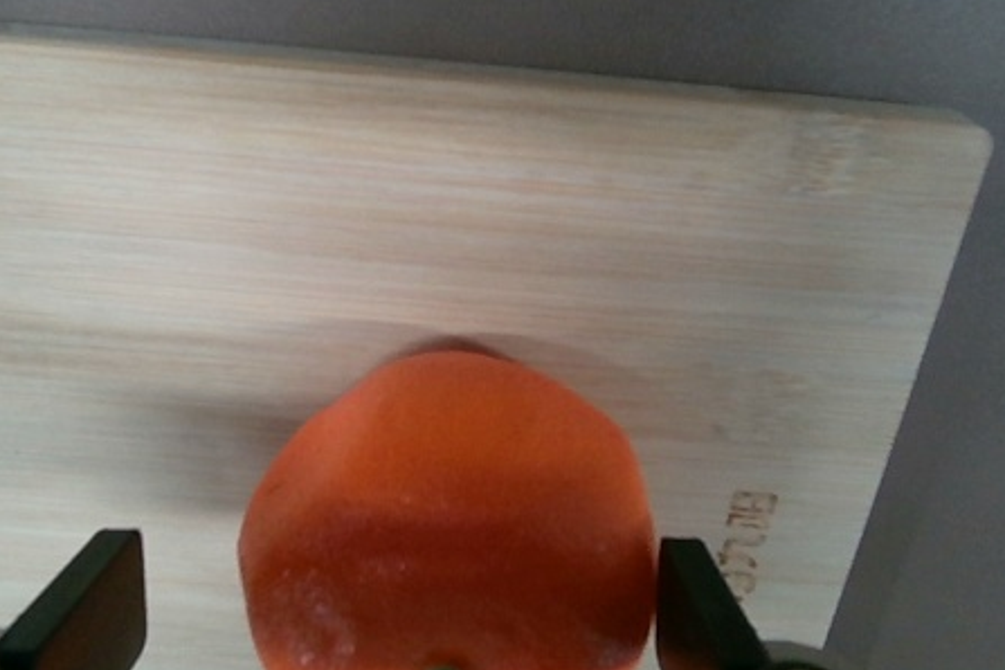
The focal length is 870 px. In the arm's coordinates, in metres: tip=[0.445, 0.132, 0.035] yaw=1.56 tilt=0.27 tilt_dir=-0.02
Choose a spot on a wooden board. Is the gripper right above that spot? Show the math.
Wooden board: pixel (180, 268)
Going straight down, the gripper lands at: (402, 584)
Offset right in the image ≈ -0.043 m
Offset up in the image ≈ 0.055 m
Image right, in the arm's axes = (cos(yaw), sin(yaw)) = (cos(1.56), sin(1.56)) = (0.011, 1.000)
Image up, in the arm's axes = (-sin(yaw), cos(yaw)) = (-1.000, 0.011)
Move = offset right × image right + offset up × image up = -0.043 × (0.011, 1.000) + 0.055 × (-1.000, 0.011) = (-0.055, -0.042) m
Target = tip + move = (0.445, 0.132) + (-0.055, -0.042) = (0.390, 0.090) m
Distance to move = √((-0.055)² + (-0.042)²) = 0.069 m
Lined up (within 0.02 m)? 0.069 ≥ 0.02, so no
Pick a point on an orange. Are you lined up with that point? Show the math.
Orange: pixel (446, 587)
Going straight down, the gripper lands at: (402, 584)
Offset right in the image ≈ 0.009 m
Offset up in the image ≈ 0.022 m
Image right, in the arm's axes = (cos(yaw), sin(yaw)) = (cos(1.56), sin(1.56)) = (0.011, 1.000)
Image up, in the arm's axes = (-sin(yaw), cos(yaw)) = (-1.000, 0.011)
Move = offset right × image right + offset up × image up = 0.009 × (0.011, 1.000) + 0.022 × (-1.000, 0.011) = (-0.022, 0.009) m
Target = tip + move = (0.445, 0.132) + (-0.022, 0.009) = (0.423, 0.141) m
Distance to move = √((-0.022)² + 0.009²) = 0.024 m
Lined up (within 0.02 m)? 0.024 ≥ 0.02, so no
